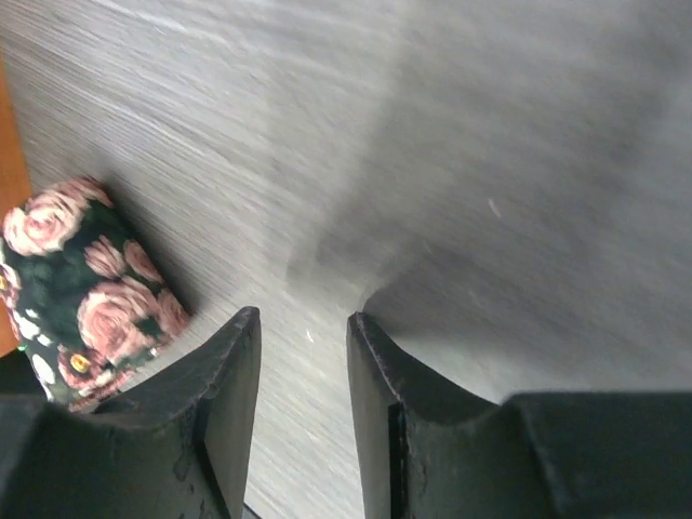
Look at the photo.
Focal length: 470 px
> the fabric how wide
A rough figure will do. Write numbers in words.
Six centimetres.
